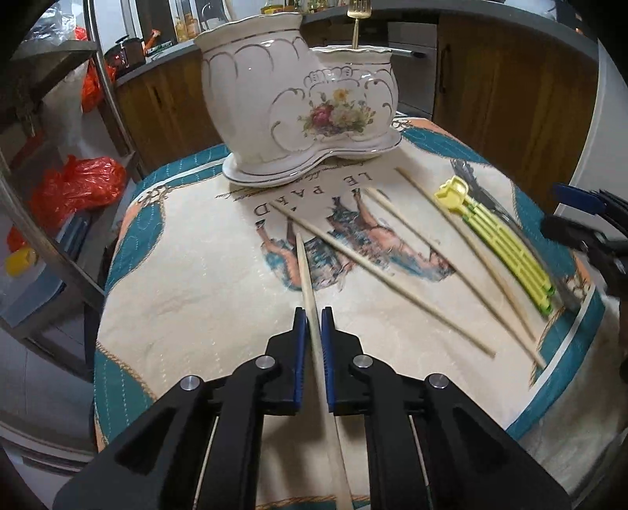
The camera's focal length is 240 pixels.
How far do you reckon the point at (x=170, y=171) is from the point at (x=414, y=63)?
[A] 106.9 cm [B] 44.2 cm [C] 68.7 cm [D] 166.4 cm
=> C
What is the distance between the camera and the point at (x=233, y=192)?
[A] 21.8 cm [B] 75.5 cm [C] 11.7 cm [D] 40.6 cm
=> A
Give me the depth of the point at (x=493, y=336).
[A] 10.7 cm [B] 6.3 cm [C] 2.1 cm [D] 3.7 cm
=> A
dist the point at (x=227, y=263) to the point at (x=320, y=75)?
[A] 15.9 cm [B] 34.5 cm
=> A
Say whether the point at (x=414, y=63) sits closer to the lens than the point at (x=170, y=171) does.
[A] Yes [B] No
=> B
